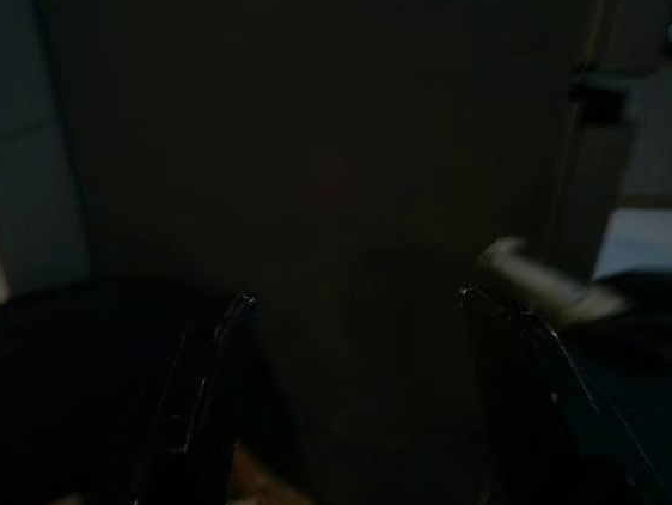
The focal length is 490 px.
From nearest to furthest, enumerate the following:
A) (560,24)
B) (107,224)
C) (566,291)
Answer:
(566,291) < (560,24) < (107,224)

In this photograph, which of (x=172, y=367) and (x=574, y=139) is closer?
(x=172, y=367)

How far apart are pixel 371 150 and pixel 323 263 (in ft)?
0.422

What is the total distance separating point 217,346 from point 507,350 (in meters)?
0.051

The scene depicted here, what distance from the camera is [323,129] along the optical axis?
45.2 cm

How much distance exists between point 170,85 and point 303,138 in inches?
5.20

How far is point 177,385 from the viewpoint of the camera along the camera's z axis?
75 millimetres

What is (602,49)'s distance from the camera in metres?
0.414

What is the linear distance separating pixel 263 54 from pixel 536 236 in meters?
0.314

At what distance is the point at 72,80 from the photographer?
0.448 m

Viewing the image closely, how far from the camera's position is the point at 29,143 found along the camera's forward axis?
428mm

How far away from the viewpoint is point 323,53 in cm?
42.3

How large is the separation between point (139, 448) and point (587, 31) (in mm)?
468

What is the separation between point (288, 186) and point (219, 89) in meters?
0.110

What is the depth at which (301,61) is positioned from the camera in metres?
0.427

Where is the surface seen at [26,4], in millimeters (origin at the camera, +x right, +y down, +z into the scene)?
(-269, -216, 408)

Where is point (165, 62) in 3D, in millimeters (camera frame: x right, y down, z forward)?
(-156, -173, 435)

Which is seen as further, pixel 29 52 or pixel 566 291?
pixel 29 52

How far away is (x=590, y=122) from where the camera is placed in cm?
44.0

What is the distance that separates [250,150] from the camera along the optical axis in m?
0.465

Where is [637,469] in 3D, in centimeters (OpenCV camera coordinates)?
(3.8, 2.7, 6.2)

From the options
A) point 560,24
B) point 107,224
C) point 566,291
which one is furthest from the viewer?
point 107,224

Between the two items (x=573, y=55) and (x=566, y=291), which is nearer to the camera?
(x=566, y=291)
